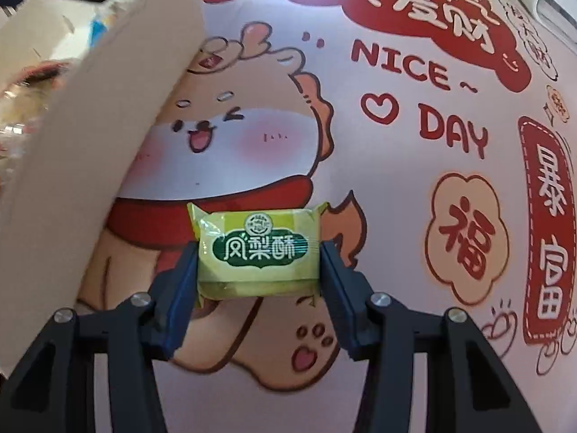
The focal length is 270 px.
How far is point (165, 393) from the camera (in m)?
0.116
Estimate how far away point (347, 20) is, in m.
0.215
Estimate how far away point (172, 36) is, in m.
0.160
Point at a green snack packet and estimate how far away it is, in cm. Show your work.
Location: (252, 254)
Endpoints: (198, 251), (318, 252)
Apparent span = sqrt((318 - 198)**2 + (252 - 251)**2) = 120 px
True span ~ 4.9 cm
Depth = focal length * true span / apparent span = 270 * 4.9 / 120 = 11.0 cm
